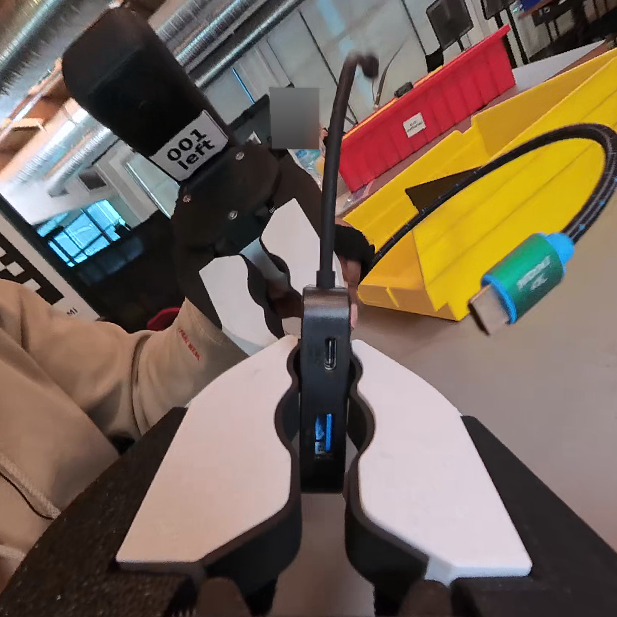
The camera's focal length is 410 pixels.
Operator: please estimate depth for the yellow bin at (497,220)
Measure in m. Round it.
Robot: 0.35 m or so.
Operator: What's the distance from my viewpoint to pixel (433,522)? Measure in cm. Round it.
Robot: The depth is 6 cm.
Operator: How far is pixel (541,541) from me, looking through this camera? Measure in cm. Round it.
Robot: Approximately 6 cm.
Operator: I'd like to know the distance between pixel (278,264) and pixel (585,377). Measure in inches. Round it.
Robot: Around 7 in, point to point.
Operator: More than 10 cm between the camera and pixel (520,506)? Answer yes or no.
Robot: No.
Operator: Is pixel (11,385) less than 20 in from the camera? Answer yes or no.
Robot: Yes.
